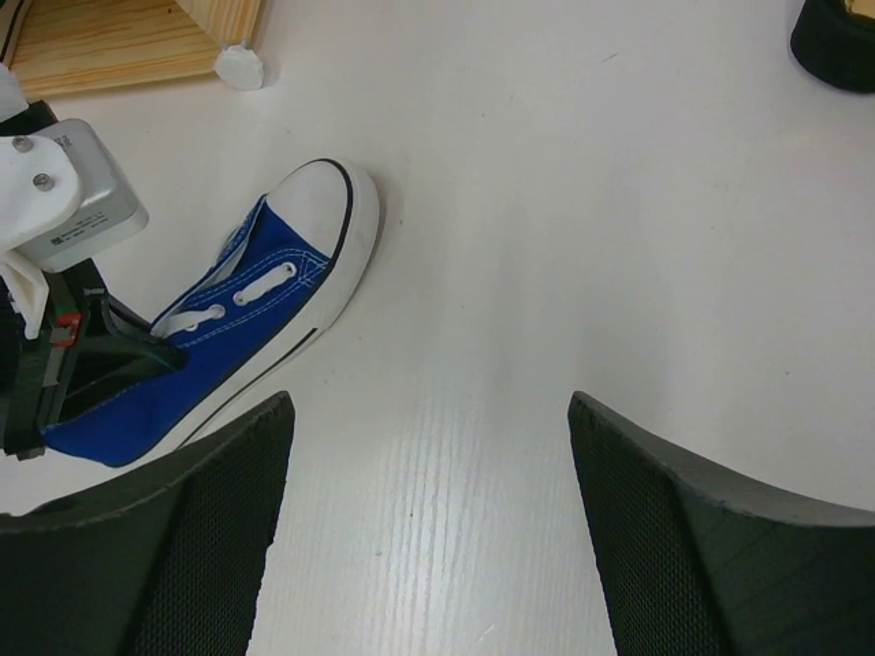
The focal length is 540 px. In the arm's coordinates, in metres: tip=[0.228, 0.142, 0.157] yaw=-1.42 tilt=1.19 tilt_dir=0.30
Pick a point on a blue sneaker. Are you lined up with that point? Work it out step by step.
Blue sneaker: pixel (283, 279)
Where the gripper would land if lowered straight down: (526, 446)
Error right in the picture ≈ -0.130 m
Error up in the picture ≈ 0.098 m
Picture right, in the arm's axes = (cos(yaw), sin(yaw)) = (cos(-1.42), sin(-1.42)) = (0.150, -0.989)
Picture up, in the arm's axes = (-sin(yaw), cos(yaw)) = (0.989, 0.150)
Move = error right × picture right + error up × picture up = -0.130 × (0.150, -0.989) + 0.098 × (0.989, 0.150) = (0.077, 0.143) m
New position = tip + move = (0.228, 0.142) + (0.077, 0.143) = (0.305, 0.285) m
Distance to move = √(0.077² + 0.143²) = 0.162 m
Lined up (within 0.02 m)? 0.162 ≥ 0.02, so no
